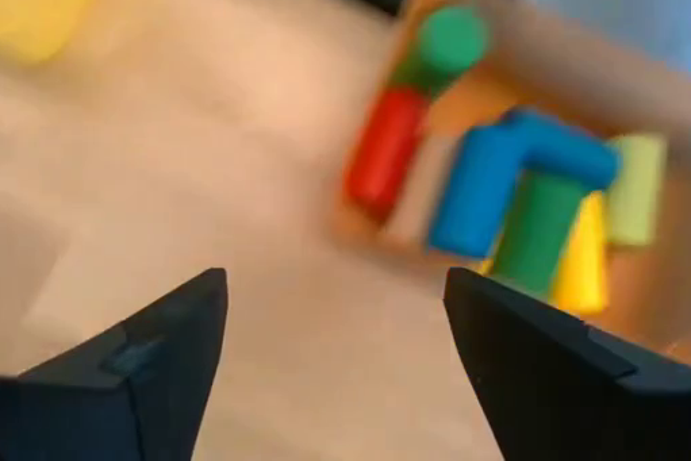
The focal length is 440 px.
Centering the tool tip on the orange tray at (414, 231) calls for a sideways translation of 4.0cm to the right.
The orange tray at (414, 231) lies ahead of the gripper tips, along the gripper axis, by 8.1cm.
